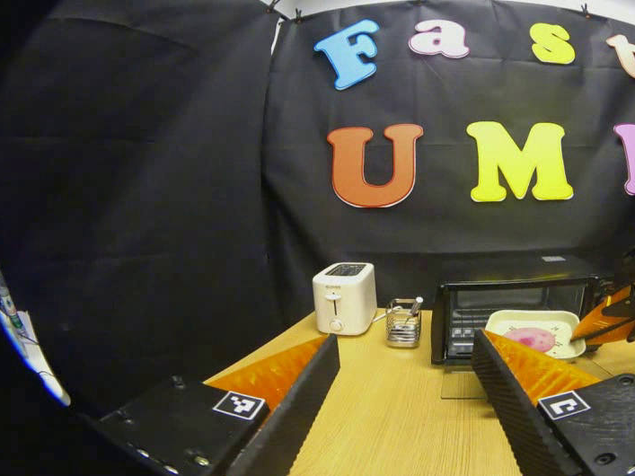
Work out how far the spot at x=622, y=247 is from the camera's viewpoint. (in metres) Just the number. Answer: 0.490
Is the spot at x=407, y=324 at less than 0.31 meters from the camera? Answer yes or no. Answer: No.
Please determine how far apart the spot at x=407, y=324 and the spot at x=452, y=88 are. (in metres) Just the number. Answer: 0.778
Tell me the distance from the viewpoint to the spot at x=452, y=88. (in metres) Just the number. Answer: 0.699
